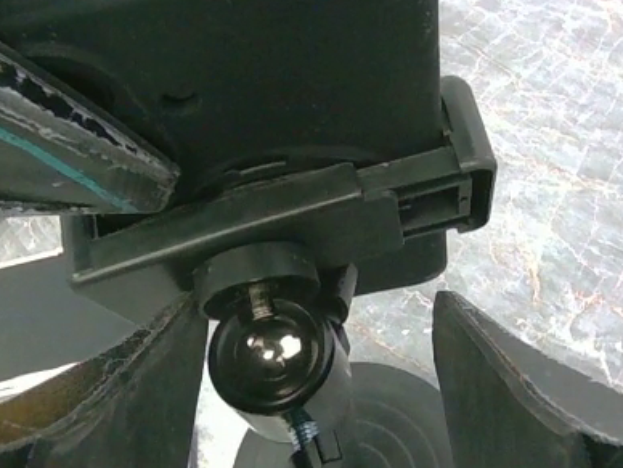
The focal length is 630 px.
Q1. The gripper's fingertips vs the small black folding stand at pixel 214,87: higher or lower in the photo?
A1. lower

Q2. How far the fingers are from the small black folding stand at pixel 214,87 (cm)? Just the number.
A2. 6.6

